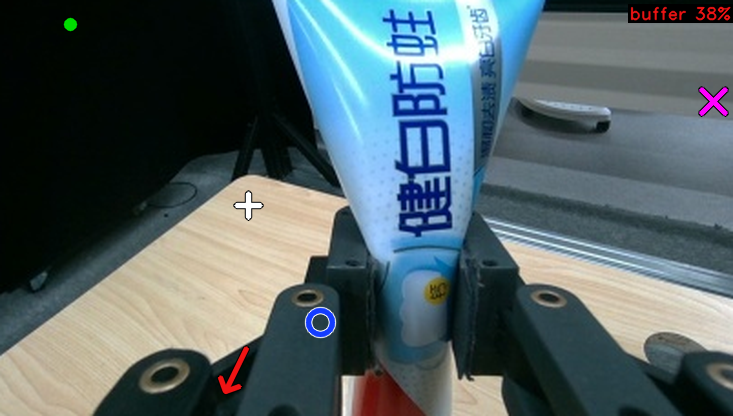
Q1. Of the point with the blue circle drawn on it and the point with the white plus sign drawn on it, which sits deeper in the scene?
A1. The point with the white plus sign drawn on it.

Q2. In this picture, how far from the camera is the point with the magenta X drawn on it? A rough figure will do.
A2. 111 centimeters.

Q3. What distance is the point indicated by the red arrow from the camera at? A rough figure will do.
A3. 6 centimeters.

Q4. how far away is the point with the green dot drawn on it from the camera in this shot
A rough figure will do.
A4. 111 centimeters.

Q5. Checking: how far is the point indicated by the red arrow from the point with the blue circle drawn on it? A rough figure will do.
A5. 2 centimeters.

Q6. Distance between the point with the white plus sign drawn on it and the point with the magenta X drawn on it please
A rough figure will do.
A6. 132 centimeters.

